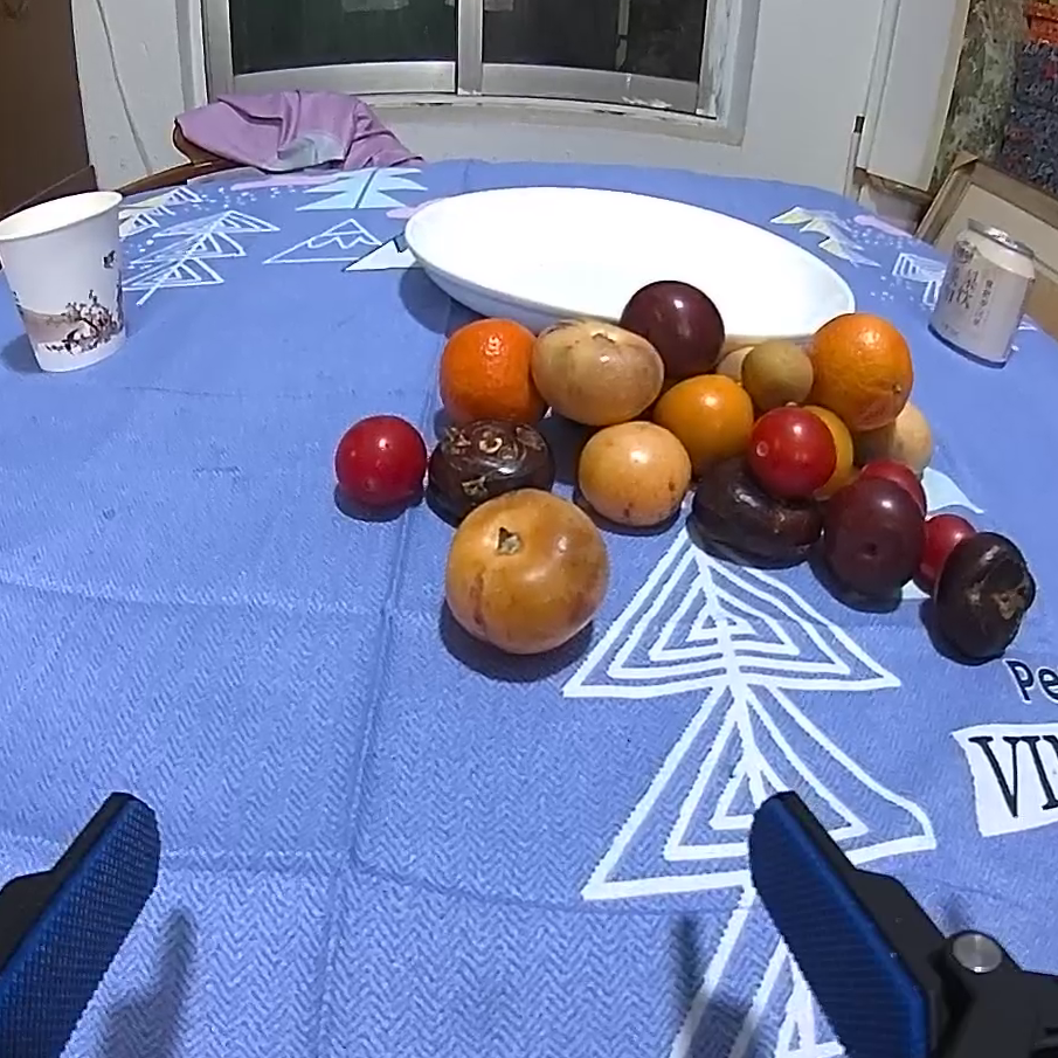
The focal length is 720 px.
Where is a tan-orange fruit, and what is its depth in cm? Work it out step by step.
Pixel: (525, 571)
Edge pixels: (490, 644), (563, 498)
Size in pixels = √((563 - 490)² + (644 - 498)²) = 163 px
Physical size ≈ 4.4 cm
Depth = focal length × physical size / size in pixels = 720 × 4.4 / 163 = 19.4 cm
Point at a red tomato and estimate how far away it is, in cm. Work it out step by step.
Pixel: (379, 460)
Edge pixels: (380, 415), (380, 516)
Size in pixels = 516 - 415 = 101 px
Physical size ≈ 3.4 cm
Depth = focal length × physical size / size in pixels = 720 × 3.4 / 101 = 24.2 cm
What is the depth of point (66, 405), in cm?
30.1
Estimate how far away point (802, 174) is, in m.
1.276
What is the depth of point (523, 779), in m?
0.173
